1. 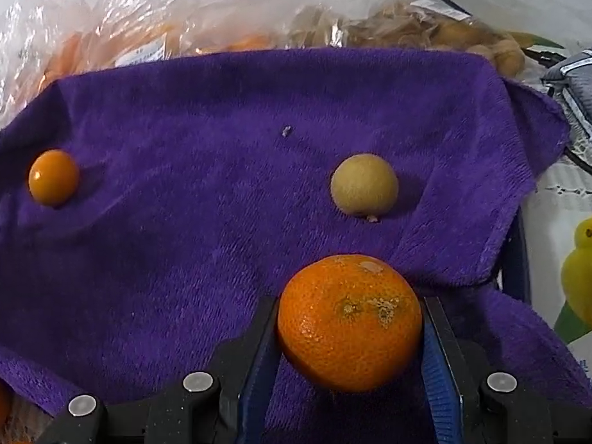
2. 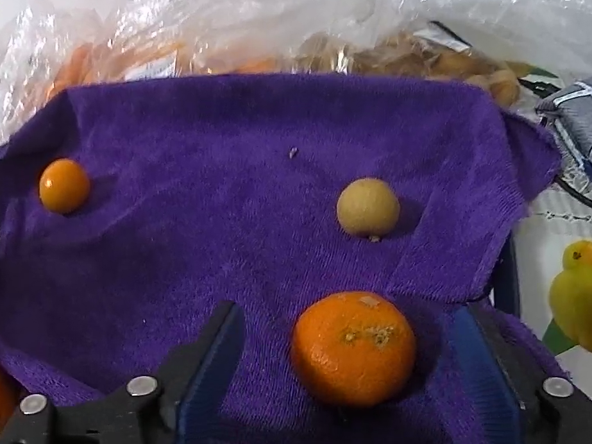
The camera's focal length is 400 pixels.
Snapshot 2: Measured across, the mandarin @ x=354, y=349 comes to 40mm.
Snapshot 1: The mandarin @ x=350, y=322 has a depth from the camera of 97mm.
